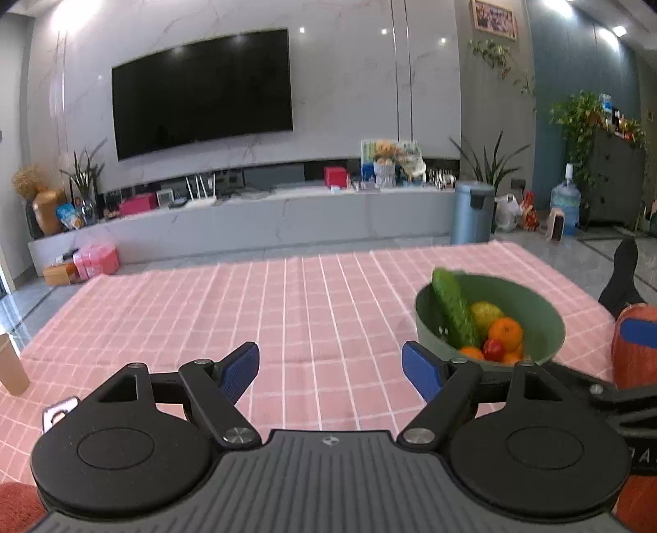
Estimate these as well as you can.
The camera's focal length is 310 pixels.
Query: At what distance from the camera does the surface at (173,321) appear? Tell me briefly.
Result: Depth: 0.47 m.
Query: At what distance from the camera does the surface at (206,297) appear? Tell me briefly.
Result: Depth: 0.54 m.
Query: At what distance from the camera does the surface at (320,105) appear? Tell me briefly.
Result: Depth: 1.70 m.
